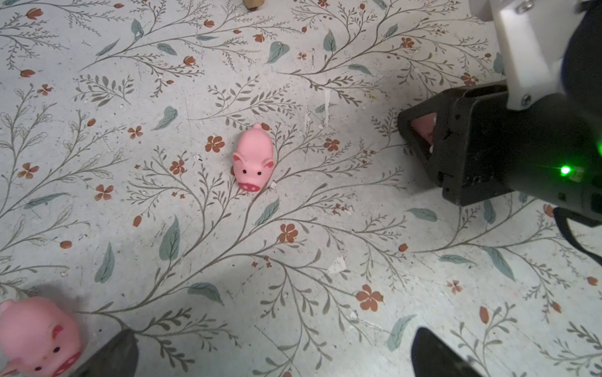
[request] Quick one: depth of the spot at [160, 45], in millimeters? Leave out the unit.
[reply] 266
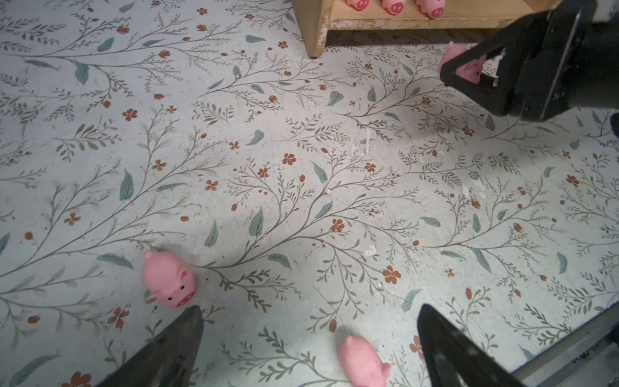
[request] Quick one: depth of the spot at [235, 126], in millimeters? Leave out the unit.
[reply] 278
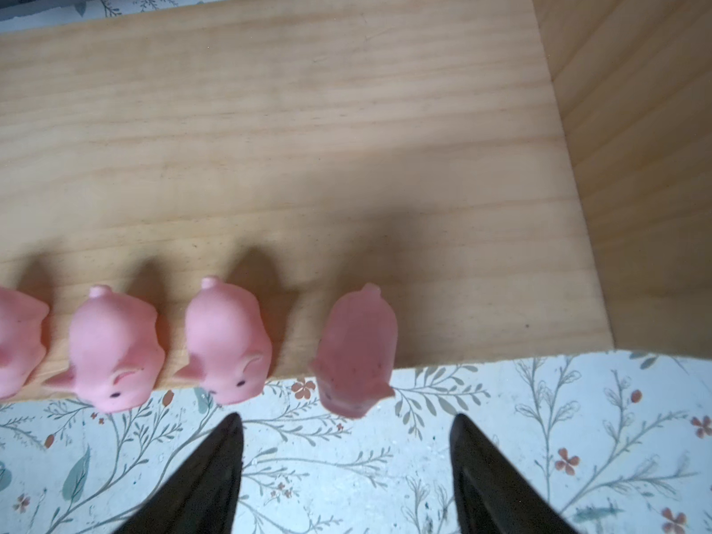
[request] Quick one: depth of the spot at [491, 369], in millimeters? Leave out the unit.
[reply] 198
